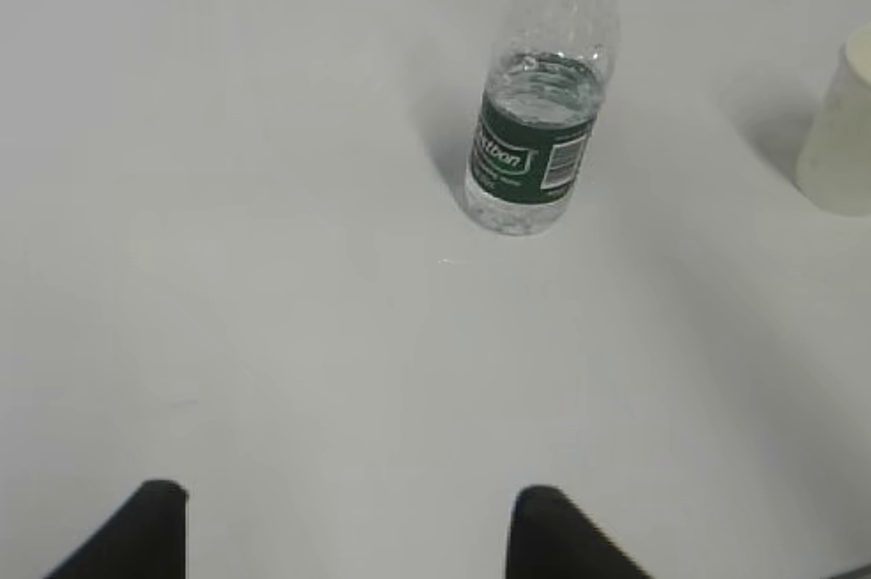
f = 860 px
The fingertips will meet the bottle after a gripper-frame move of 9 cm to the right, 2 cm up and 31 cm forward.
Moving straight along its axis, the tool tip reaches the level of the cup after 35 cm.
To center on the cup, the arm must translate right.
